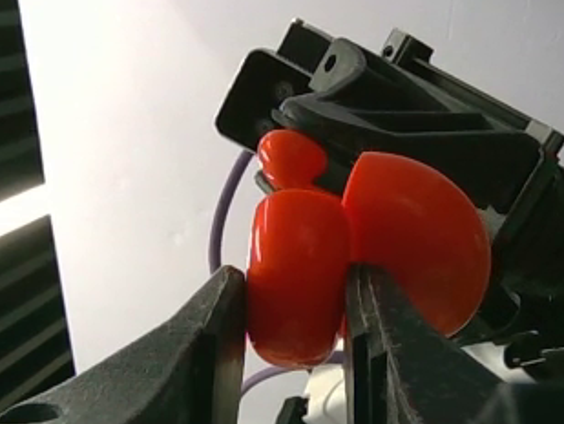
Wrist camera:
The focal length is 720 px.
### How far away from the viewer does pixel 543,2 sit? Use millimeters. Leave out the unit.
742

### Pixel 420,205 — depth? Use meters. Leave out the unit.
0.143

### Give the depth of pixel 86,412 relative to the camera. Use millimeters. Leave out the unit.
73

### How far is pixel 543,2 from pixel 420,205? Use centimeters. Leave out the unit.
68.7

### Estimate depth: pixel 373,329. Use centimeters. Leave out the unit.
10.3

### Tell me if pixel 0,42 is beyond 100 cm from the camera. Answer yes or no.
yes

